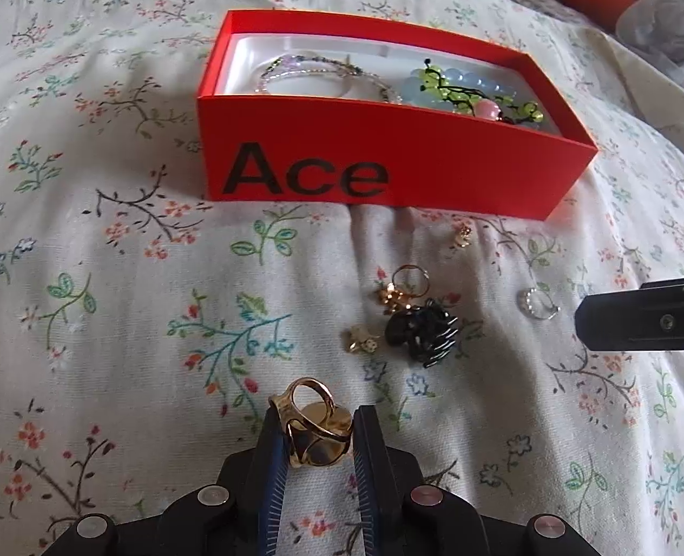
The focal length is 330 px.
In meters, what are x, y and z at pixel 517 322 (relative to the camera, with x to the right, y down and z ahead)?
(0.075, 0.018, 0.158)

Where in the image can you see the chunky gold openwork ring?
(311, 432)

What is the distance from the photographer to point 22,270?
0.13 m

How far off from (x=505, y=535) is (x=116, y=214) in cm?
18.0

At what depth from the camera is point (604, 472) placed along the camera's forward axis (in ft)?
0.39

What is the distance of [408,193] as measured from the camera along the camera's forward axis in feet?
0.59

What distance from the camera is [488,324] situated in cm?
15.7

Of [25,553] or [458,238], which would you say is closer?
[25,553]

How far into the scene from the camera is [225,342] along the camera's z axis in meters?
0.14

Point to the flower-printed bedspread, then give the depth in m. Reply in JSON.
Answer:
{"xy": [53, 324], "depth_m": 0.121}

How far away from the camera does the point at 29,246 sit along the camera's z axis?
13.2cm

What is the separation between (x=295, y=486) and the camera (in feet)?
0.37

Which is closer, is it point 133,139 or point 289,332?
point 289,332

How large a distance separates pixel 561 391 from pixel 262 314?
0.12m

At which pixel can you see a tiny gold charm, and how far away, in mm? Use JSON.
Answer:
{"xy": [361, 339], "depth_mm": 150}

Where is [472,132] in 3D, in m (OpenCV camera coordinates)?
(0.053, -0.060, 0.150)

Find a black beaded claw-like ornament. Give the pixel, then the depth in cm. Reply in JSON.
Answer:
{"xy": [422, 333], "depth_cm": 14.9}

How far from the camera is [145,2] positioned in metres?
0.30

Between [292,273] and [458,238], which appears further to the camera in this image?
[458,238]

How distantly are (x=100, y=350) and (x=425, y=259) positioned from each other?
0.14m

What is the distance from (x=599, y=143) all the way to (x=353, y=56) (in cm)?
23.8
